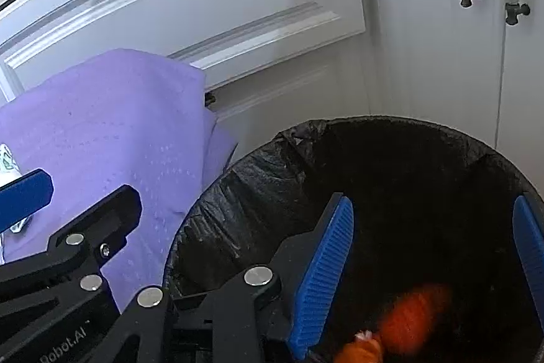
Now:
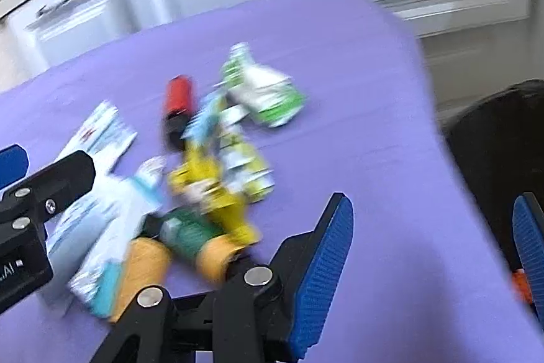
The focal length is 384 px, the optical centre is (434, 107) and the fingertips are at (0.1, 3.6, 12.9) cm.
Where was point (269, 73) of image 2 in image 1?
[14, 174]
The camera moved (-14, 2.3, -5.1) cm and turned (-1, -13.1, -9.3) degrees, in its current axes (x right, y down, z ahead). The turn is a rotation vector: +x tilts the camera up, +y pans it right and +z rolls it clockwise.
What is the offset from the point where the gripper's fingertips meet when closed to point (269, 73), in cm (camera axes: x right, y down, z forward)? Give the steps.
Same point in image 1: (14, 174)
Lens distortion: too large to triangulate
Depth ≈ 24.1 cm
Right of the camera ≈ -11.1 cm
Down from the camera ≈ -2.3 cm
Offset = (right, down, depth) - fingertips = (-11.1, -2.3, 24.1) - (0.1, 3.6, 12.9) = (-11.2, -5.9, 11.2) cm
Between the fingers? no
